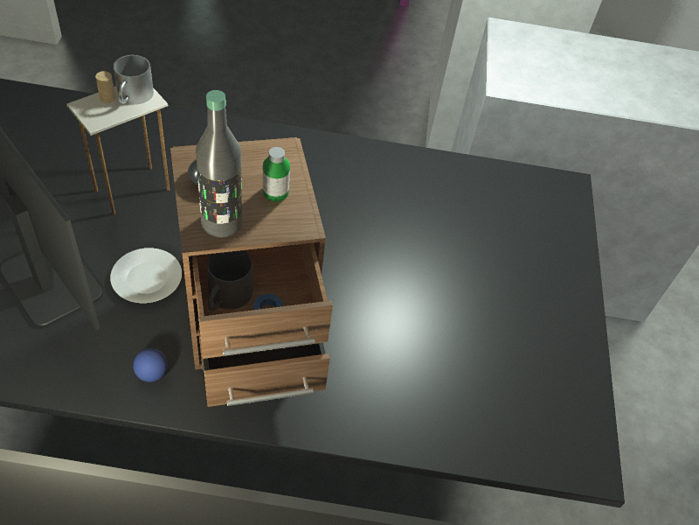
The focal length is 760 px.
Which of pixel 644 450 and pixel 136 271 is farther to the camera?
pixel 644 450

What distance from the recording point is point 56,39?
3.572m

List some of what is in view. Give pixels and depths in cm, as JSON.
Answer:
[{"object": "bottle", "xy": [275, 175], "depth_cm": 143.3}, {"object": "mug", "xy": [133, 85], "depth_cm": 175.5}]

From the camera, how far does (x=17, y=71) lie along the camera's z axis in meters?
3.447

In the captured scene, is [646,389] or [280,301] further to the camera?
[646,389]

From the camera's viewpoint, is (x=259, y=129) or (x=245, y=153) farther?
(x=259, y=129)

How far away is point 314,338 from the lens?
138.1cm

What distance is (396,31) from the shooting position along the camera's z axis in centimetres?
393.3

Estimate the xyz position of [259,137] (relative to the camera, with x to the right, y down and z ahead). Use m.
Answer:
(-0.260, -0.358, 2.196)

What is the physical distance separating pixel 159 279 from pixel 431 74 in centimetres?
228.5

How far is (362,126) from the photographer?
135.71 inches

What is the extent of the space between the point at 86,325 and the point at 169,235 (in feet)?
1.043

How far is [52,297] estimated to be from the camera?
1777 millimetres

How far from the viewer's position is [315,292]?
1.467 metres

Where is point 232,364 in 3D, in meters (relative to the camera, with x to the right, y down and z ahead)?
(-0.238, 0.208, 1.556)

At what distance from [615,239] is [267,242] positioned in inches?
61.59

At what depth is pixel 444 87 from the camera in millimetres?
3031

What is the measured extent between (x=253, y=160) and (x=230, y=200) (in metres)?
0.227
